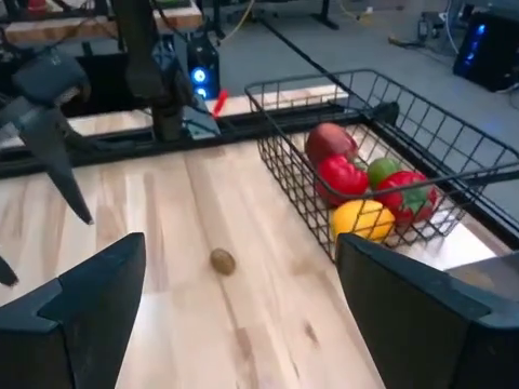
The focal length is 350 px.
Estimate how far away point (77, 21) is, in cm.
138.7
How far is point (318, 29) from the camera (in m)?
4.122
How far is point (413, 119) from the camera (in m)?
2.330
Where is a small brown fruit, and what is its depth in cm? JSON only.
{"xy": [222, 258], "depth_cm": 40.6}
